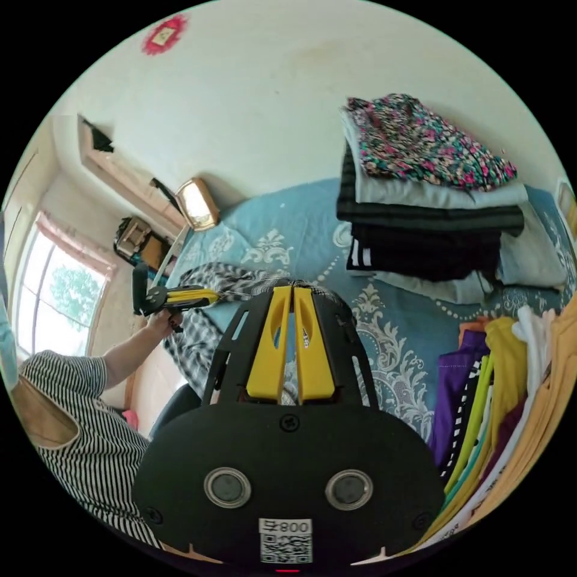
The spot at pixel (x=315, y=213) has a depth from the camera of 21.0 in.
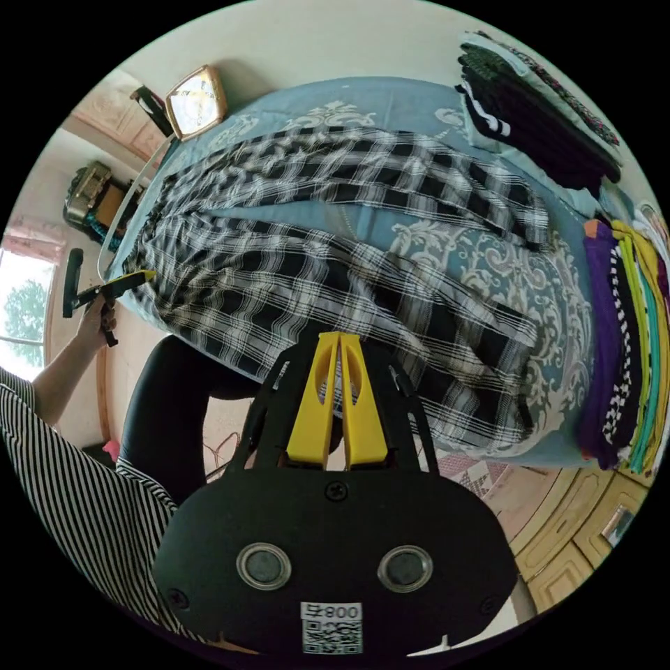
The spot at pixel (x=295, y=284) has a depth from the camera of 9.3 in.
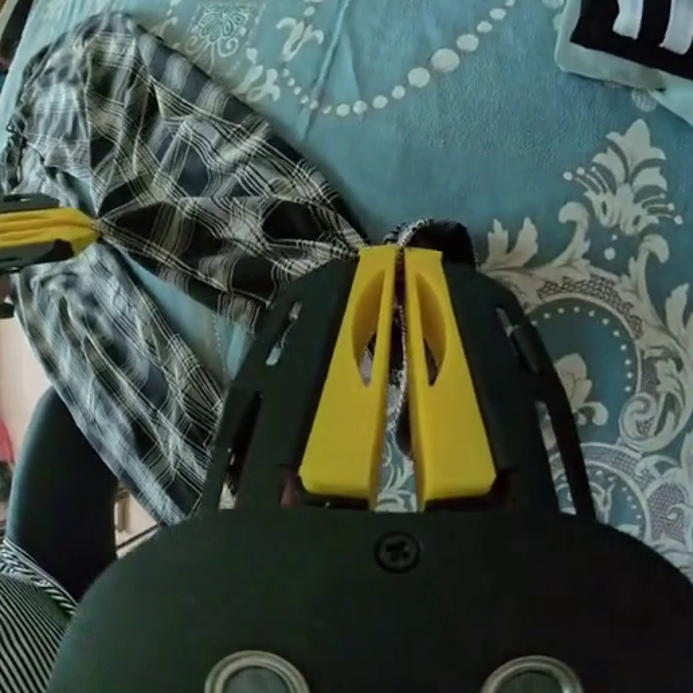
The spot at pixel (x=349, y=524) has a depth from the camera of 2.2 in.
